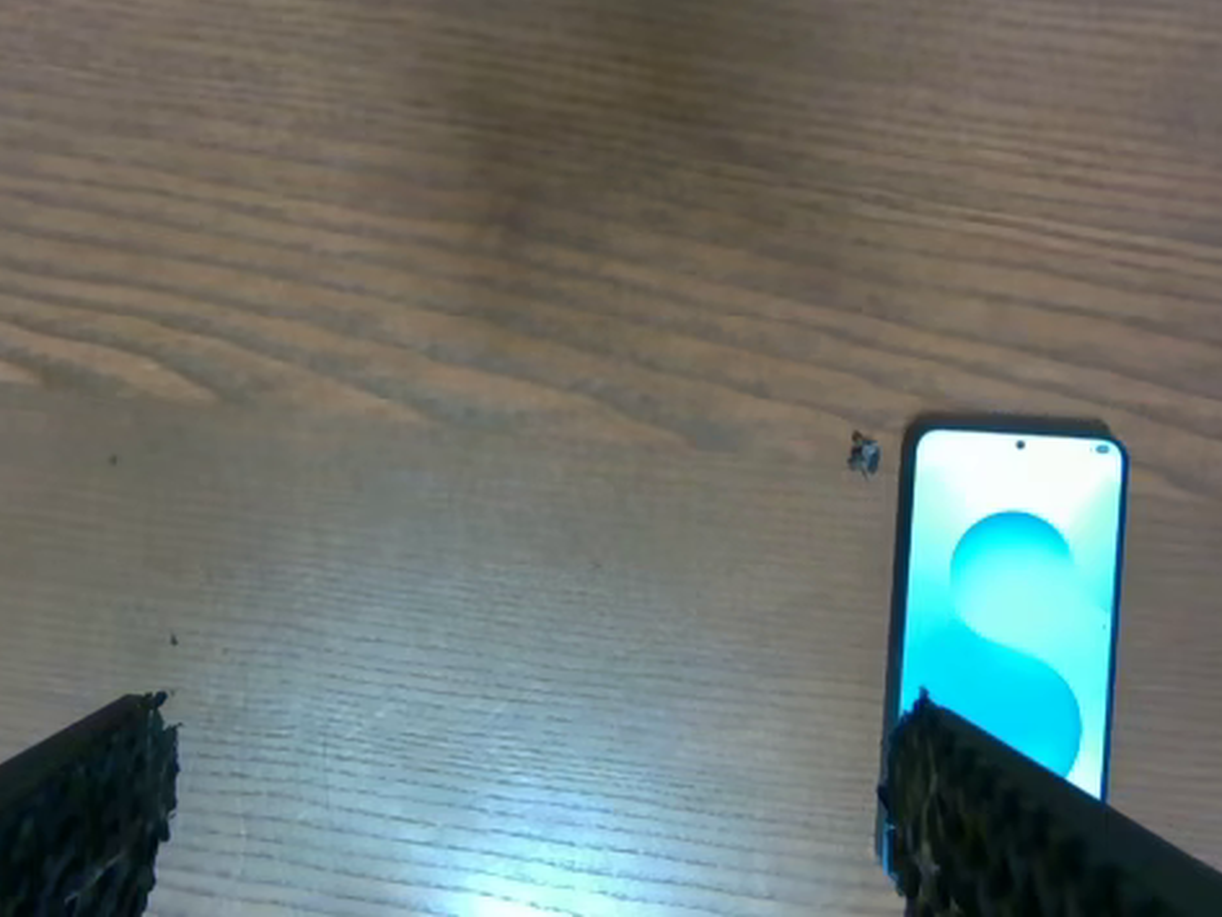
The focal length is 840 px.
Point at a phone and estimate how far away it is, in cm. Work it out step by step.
Location: (1010, 480)
Opposite edges: (894, 596), (1116, 611)
Span in pixels = √((1116 - 894)² + (611 - 596)²) = 223 px
True span ≈ 7.5 cm
Depth = focal length × true span / span in pixels = 840 × 7.5 / 223 = 28.3 cm
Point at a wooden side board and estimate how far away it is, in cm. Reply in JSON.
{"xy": [521, 667], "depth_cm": 28.9}
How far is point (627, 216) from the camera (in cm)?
28.9
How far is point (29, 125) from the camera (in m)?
0.284
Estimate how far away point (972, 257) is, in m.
0.292
